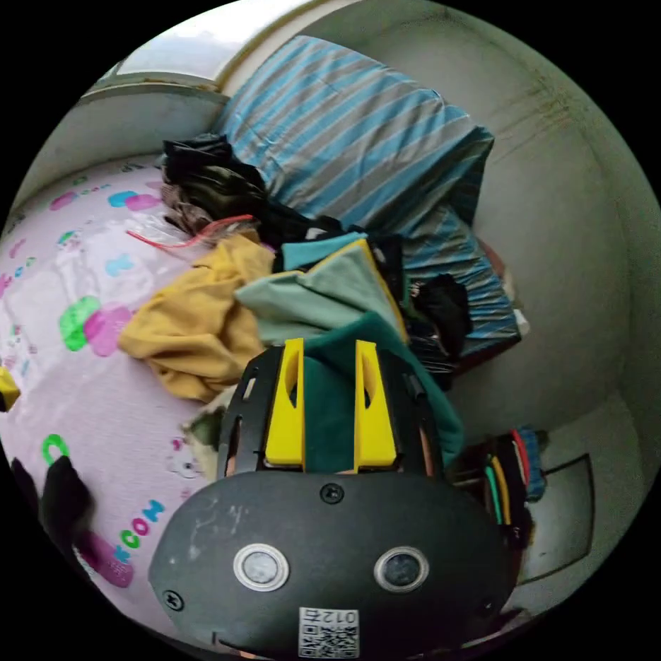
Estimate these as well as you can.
depth from camera for the surface at (312,237)
Answer: around 68.4 cm
how far is it the surface at (224,293) to the surface at (343,164)
Answer: around 70.0 cm
Which is at less depth: the surface at (441,253) or the surface at (334,240)?
Answer: the surface at (334,240)
